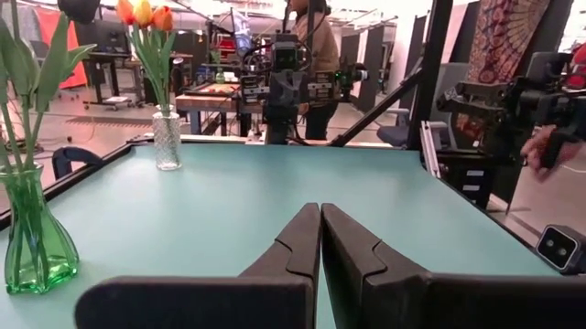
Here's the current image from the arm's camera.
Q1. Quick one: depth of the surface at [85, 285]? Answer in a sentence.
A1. Seen from the camera, the surface at [85, 285] lies at a depth of 31.3 cm.

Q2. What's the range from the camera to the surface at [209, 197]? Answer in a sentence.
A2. From the lens, the surface at [209, 197] is about 51.5 cm away.

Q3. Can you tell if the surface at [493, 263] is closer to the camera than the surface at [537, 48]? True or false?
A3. true

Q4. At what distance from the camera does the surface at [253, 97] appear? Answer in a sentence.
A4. Seen from the camera, the surface at [253, 97] lies at a depth of 56.8 cm.

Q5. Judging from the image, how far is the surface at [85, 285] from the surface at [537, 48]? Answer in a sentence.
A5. The 3D distance between the surface at [85, 285] and the surface at [537, 48] comes to 337.2 cm.

